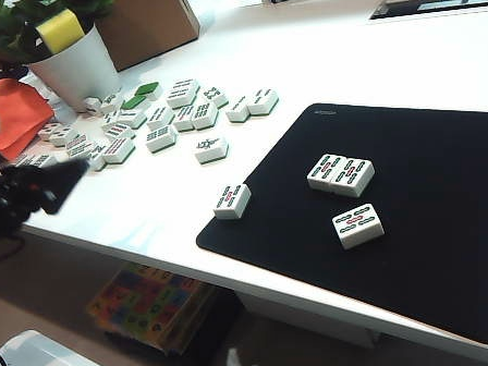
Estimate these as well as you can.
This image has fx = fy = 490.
Q1. When you look at this photo, can you tell me which of the two, the lone tile at (x=233, y=202) or the potted plant at (x=84, y=69), is positioned farther away from the camera that took it?
A1. potted plant

Q2. In this image, is the lone tile at (x=233, y=202) narrower than 6 cm? Write 1 for yes and 0 for no.
A2. 1

Q3. How much is the distance from the potted plant at (x=84, y=69) to the lone tile at (x=233, y=202) (centimetres)? Digits only.
A3. 60

Q4. How far from the camera would you say the cardboard box at (x=150, y=7) is (centimetres)? Digits only.
A4. 109

